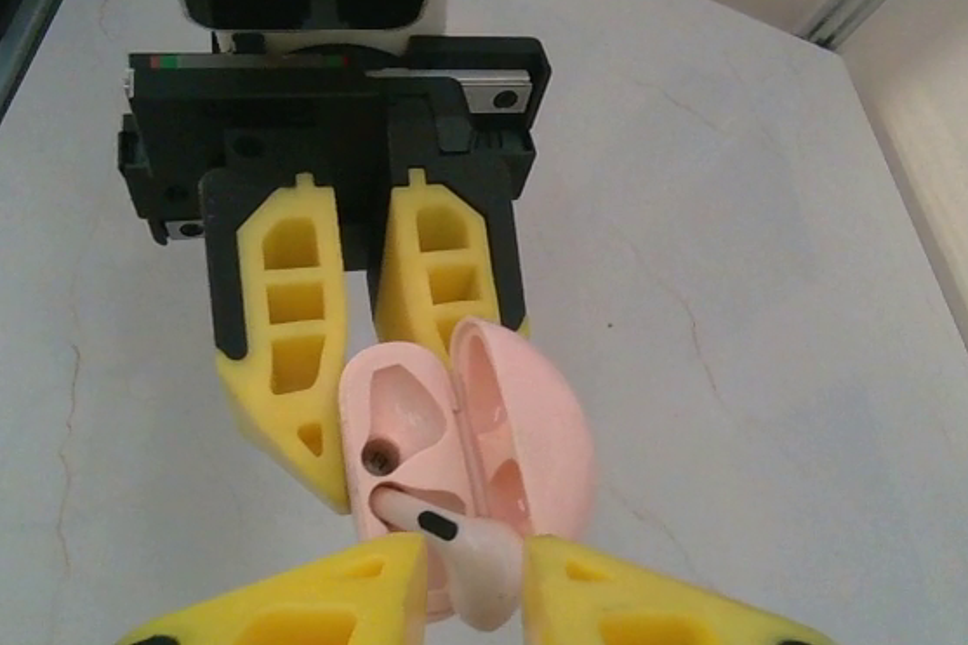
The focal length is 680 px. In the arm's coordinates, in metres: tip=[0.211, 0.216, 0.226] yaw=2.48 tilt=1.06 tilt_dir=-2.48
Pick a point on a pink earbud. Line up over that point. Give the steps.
Pink earbud: at (478, 551)
Going straight down, the gripper lands at: (449, 578)
Offset right in the picture ≈ 0.003 m
Offset up in the picture ≈ 0.004 m
Picture right, in the arm's axes = (cos(yaw), sin(yaw)) = (cos(2.48), sin(2.48)) = (-0.789, 0.614)
Picture up, in the arm's axes = (-sin(yaw), cos(yaw)) = (-0.614, -0.789)
Move = offset right * picture right + offset up * picture up = 0.003 * (-0.789, 0.614) + 0.004 * (-0.614, -0.789) = (-0.005, -0.001) m
Target = tip + move = (0.211, 0.216) + (-0.005, -0.001) = (0.206, 0.215) m
Length of the move = sqrt((-0.005)^2 + (-0.001)^2) = 0.005 m
Lined up already (within 0.02 m)? 0.005 < 0.02, so yes
